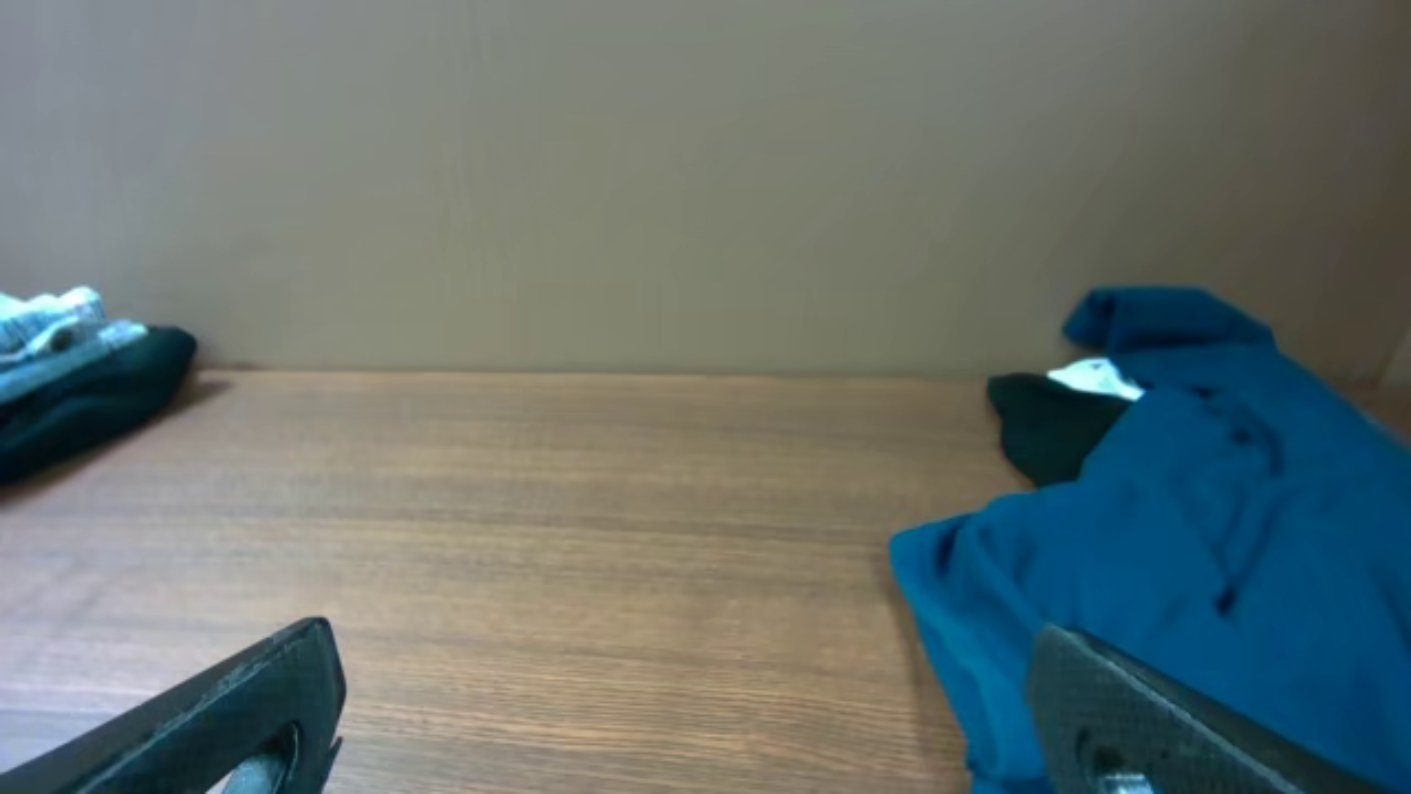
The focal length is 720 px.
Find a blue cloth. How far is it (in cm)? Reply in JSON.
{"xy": [1218, 552], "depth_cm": 35.9}
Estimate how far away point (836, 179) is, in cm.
54.9
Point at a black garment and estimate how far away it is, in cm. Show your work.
Pixel: (111, 395)
Edges: (76, 370), (110, 437)
Size in the image = √((110 − 76)² + (437 − 370)²) = 75 px
Real size ≈ 5.7 cm
Depth = focal length × real size ÷ size in the image = 720 × 5.7 ÷ 75 = 54.7 cm
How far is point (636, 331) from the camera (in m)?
0.626
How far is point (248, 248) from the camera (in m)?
0.623
